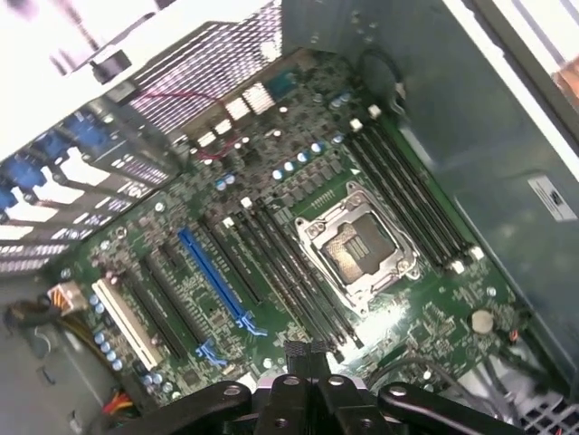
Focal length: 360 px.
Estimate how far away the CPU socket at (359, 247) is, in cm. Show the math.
Physical size ≈ 8.2 cm
Edge pixels: (331, 208), (387, 285)
Apparent size = √((387 − 331)² + (285 − 208)²) = 95 px
Depth = focal length × physical size / apparent size = 360 × 8.2 / 95 = 31.1 cm
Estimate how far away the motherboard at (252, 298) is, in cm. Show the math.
Physical size ≈ 31.2 cm
Edge pixels: (127, 387), (429, 175)
Apparent size = √((429 − 127)² + (387 − 175)²) = 369 px
Depth = focal length × physical size / apparent size = 360 × 31.2 / 369 = 30.4 cm
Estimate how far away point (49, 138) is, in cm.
19.2
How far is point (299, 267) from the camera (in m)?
0.309
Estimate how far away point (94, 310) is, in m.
0.306
